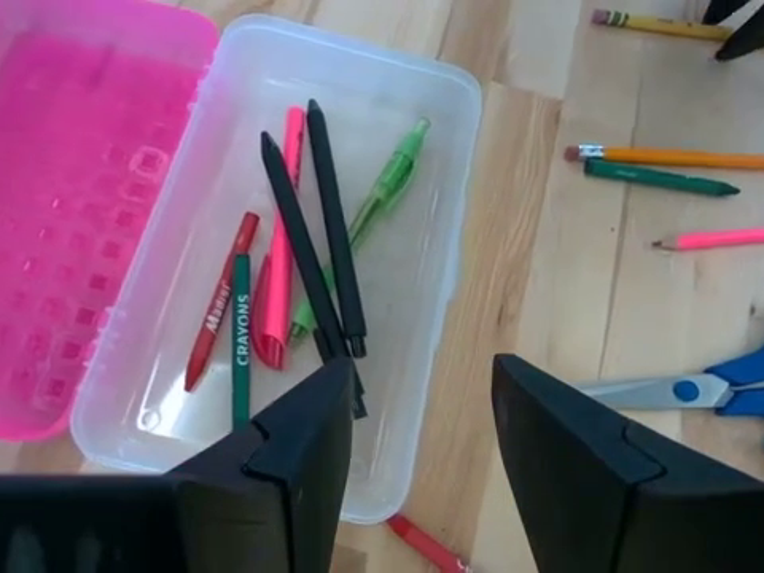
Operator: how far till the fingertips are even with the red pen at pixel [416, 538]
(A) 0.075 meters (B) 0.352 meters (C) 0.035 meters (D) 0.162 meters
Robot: A
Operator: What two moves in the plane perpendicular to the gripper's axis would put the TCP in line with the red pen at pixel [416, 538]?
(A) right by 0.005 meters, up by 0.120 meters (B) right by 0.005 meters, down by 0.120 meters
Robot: B
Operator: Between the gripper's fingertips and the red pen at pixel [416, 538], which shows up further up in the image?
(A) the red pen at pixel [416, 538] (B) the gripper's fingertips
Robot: B
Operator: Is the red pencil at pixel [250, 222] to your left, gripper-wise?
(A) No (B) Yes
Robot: B
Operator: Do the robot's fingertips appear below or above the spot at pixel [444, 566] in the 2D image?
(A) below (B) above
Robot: B
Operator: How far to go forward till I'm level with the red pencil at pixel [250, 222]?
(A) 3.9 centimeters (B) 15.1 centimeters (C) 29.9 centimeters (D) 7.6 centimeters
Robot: B
